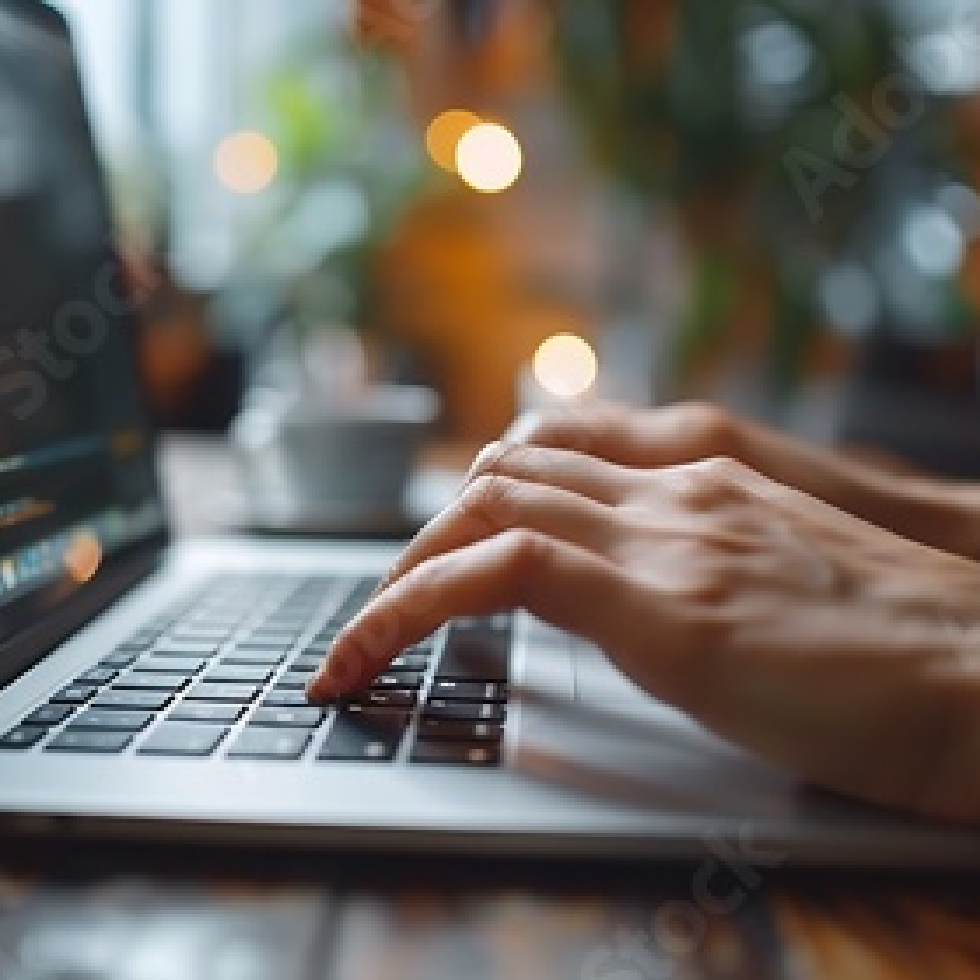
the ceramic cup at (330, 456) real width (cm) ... 7.9
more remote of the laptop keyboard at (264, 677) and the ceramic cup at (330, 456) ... ceramic cup
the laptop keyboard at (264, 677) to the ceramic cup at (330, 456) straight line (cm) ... 31.8
